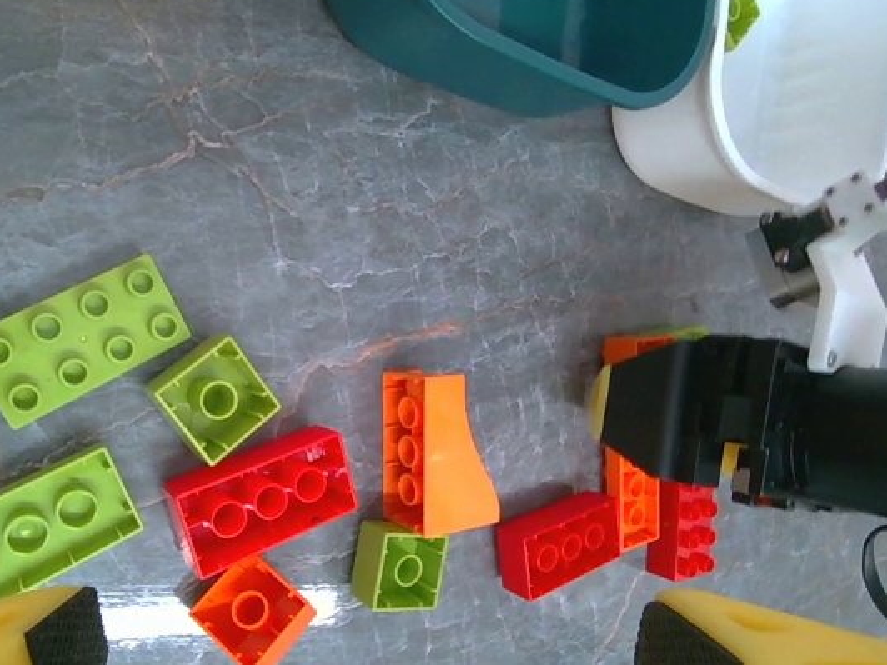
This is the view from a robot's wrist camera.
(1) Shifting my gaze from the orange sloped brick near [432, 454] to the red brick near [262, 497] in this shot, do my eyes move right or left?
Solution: left
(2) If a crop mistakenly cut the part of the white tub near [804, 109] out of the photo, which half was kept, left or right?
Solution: left
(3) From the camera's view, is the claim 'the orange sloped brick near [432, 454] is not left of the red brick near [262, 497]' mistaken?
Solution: no
